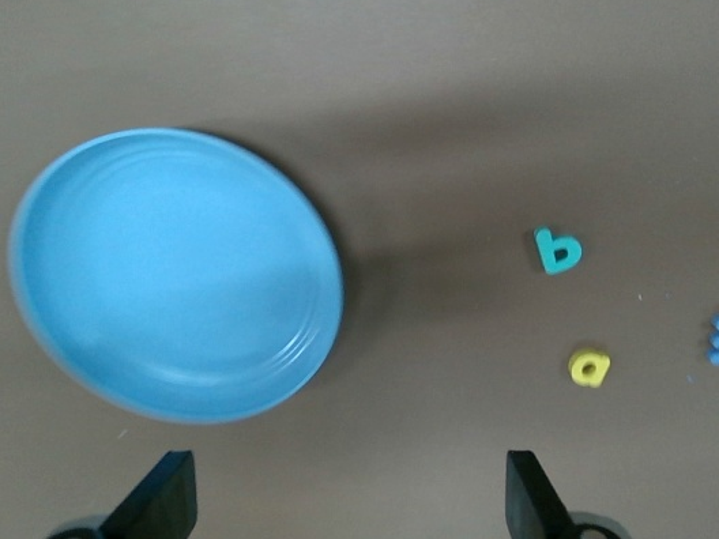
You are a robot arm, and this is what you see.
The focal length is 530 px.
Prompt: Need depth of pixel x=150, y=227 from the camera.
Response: I'd say 0.327m.

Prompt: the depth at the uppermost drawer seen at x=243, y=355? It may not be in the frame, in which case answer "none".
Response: none

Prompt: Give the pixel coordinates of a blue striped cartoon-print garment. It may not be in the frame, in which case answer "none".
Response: none

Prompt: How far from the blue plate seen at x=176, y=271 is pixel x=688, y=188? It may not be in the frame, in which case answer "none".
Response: About 0.324m, straight-line.

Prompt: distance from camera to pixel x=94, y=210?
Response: Pixel x=94, y=210 sits about 0.320m away.

